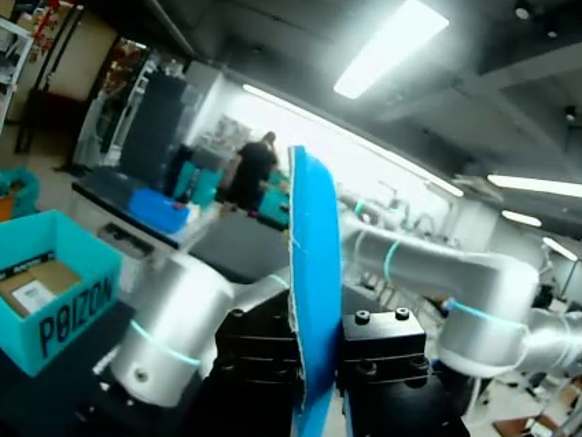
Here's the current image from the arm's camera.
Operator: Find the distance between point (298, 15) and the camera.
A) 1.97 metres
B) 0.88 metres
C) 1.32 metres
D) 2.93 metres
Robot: D) 2.93 metres
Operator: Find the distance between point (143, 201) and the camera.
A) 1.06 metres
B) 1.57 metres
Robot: B) 1.57 metres
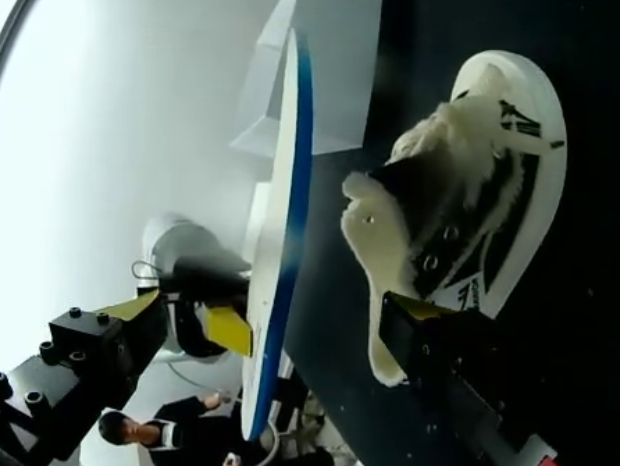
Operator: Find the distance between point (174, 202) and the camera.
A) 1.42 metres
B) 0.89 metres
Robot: A) 1.42 metres
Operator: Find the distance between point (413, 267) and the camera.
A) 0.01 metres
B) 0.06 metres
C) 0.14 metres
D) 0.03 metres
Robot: C) 0.14 metres
